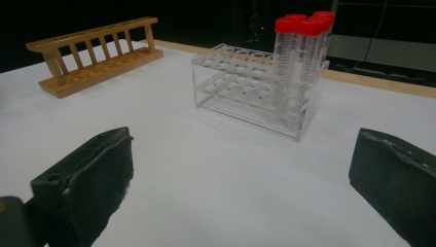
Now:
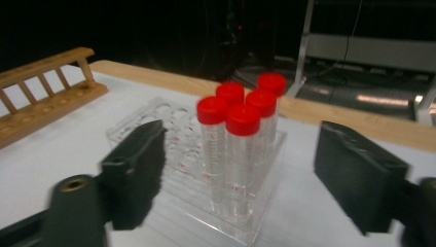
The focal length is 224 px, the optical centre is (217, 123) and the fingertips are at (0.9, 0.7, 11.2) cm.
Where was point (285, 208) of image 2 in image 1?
[322, 124]
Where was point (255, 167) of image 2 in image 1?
[312, 70]
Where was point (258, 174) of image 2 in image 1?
[313, 77]
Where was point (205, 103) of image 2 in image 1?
[281, 18]
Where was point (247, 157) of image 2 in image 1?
[310, 56]
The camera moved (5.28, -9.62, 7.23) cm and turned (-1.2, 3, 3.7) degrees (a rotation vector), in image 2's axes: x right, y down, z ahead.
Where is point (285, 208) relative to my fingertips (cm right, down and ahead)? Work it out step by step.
Match in image 1: (322, 124)
Lens distortion: small
Without the rotation = (322, 124) rotated by (1.2, -3, -3.7) degrees = (308, 113)
Shift in y = 113 - 208 = -95 px
Pixels from centre = 113 - 123 = -10 px
Depth = (focal length × move down - pixels from centre × move ahead) / shift = (224 × (-9.62) - (-10) × 7.23) / (-95) = (-2154.88 - (-72.3)) / (-95) = -2082.58 / (-95) = 21.9 cm
Right of the camera = (x - centre x) × depth / focal length = (285 - 217) × 21.9 / 224 = 6.6 cm
Down from the camera = (y - centre y) × depth / focal length = (208 - 123) × 21.9 / 224 = 8.3 cm
Offset = (right, down, depth) - fingertips = (6.6, 8.3, 21.9) - (0.9, 0.7, 11.2) = (5.7, 7.6, 10.7) cm
Between the fingers? no
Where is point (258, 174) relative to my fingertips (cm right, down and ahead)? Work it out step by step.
Match in image 1: (313, 77)
Lens distortion: small
Without the rotation = (313, 77) rotated by (1.2, -3, -3.7) degrees = (297, 67)
Shift in y = 67 - 174 = -107 px
Pixels from centre = 67 - 123 = -56 px
Depth = (focal length × move down - pixels from centre × move ahead) / shift = (224 × (-9.62) - (-56) × 7.23) / (-107) = (-2154.88 - (-404.88)) / (-107) = -1750 / (-107) = 16.4 cm
Right of the camera = (x - centre x) × depth / focal length = (258 - 217) × 16.4 / 224 = 3.0 cm
Down from the camera = (y - centre y) × depth / focal length = (174 - 123) × 16.4 / 224 = 3.7 cm
Offset = (right, down, depth) - fingertips = (3.0, 3.7, 16.4) - (0.9, 0.7, 11.2) = (2.1, 3.0, 5.2) cm
Between the fingers? no
